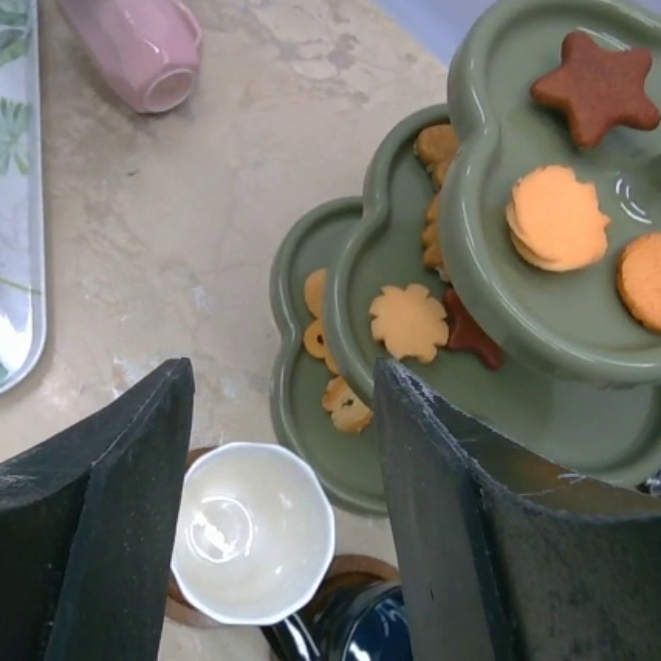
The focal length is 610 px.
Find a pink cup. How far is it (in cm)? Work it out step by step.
Location: (140, 34)
Endpoints: (91, 55), (176, 0)
Size in the image = sqrt((176 - 91)**2 + (55 - 0)**2) = 101 px
True size ~ 7.8 cm
Distance = focal length * true size / size in the image = 610 * 7.8 / 101 = 47.1 cm
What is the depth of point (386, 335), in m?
0.320
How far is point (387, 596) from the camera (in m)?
0.327
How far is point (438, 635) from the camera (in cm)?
8.8
